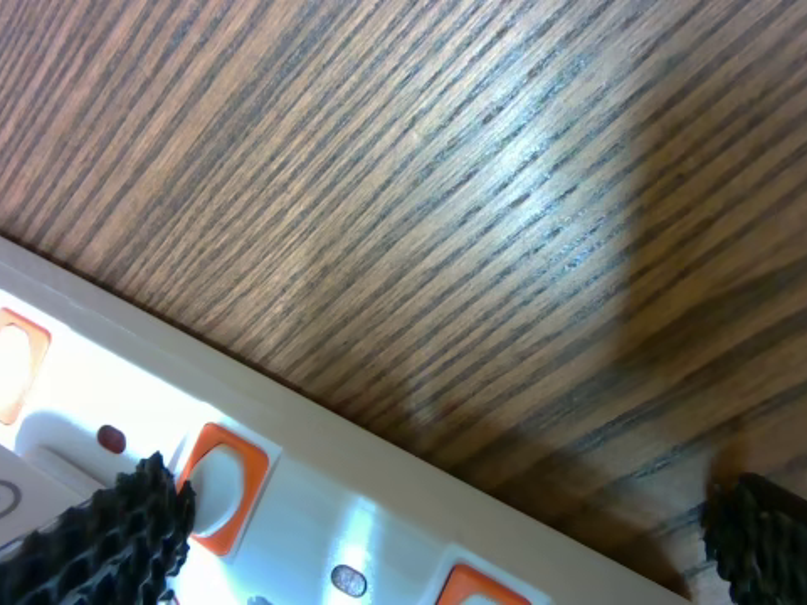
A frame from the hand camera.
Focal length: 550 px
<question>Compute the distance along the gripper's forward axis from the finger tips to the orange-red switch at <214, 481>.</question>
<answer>0.6 centimetres</answer>
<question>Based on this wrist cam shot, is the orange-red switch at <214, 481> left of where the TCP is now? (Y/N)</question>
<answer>Y</answer>
